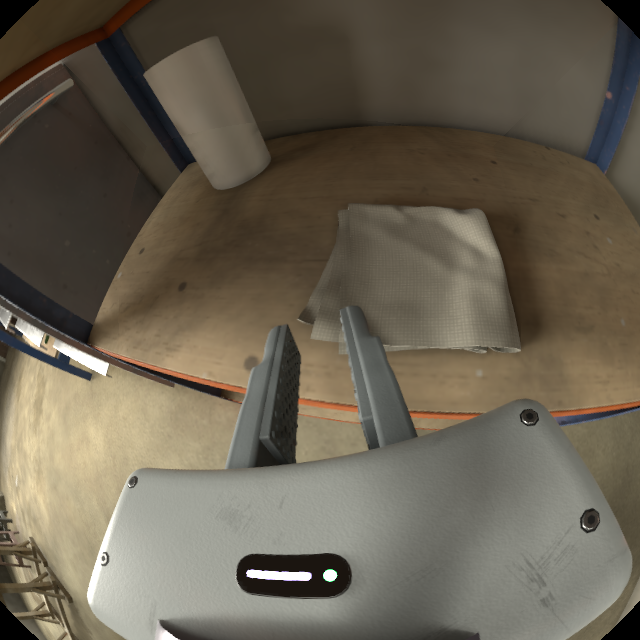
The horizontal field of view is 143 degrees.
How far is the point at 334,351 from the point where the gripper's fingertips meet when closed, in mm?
59

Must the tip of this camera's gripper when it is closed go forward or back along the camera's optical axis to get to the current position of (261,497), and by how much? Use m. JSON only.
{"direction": "back", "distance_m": 0.107}

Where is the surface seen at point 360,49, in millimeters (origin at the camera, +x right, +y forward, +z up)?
(61, 226, 405)

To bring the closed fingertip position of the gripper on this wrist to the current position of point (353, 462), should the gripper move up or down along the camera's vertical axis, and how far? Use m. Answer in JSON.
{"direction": "down", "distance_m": 0.026}

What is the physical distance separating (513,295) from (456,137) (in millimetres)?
299

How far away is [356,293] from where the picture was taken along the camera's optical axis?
0.688 feet

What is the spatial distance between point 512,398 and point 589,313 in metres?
0.133

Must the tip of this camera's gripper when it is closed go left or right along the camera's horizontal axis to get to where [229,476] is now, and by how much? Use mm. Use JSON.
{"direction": "left", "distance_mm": 19}

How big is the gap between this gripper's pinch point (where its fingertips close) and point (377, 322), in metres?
0.066

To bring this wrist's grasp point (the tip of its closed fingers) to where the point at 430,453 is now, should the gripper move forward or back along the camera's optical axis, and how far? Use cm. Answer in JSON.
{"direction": "back", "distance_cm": 10.8}

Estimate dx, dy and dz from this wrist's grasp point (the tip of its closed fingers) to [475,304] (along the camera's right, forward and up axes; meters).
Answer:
(0.121, 0.027, 0.013)

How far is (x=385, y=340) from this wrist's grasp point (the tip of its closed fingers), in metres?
0.064

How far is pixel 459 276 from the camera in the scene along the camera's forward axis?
0.192m

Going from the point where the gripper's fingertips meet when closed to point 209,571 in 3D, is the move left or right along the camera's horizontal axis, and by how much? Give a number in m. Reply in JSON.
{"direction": "left", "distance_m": 0.019}

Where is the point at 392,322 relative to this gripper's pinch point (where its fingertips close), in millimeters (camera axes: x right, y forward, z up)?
(56, 45, -1)

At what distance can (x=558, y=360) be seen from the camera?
0.479 ft

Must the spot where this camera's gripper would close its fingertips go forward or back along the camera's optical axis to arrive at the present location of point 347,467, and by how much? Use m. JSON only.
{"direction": "back", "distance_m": 0.104}

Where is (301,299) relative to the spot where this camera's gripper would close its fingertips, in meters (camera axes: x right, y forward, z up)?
(-0.016, 0.080, 0.019)

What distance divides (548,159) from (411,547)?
20.52 inches

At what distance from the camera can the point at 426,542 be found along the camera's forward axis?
2.5cm
